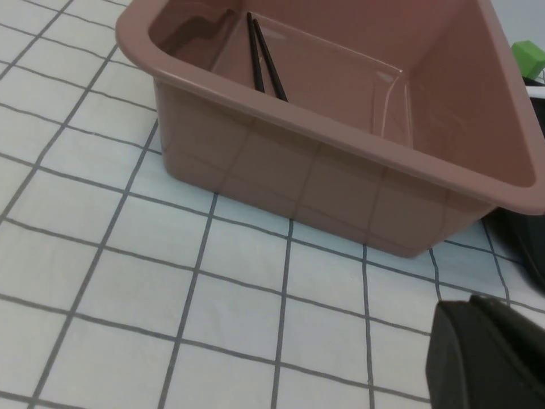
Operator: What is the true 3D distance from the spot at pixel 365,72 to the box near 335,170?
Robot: 24 cm
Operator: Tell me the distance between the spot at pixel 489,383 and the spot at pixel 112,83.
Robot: 31 cm
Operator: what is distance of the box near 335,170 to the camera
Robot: 25 cm
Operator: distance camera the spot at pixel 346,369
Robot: 25 cm
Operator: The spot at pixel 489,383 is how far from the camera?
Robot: 9 cm
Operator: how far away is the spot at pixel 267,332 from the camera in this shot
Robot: 25 cm
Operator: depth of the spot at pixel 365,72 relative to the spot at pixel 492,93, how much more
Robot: 13 cm
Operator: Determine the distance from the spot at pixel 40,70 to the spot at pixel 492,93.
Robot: 29 cm
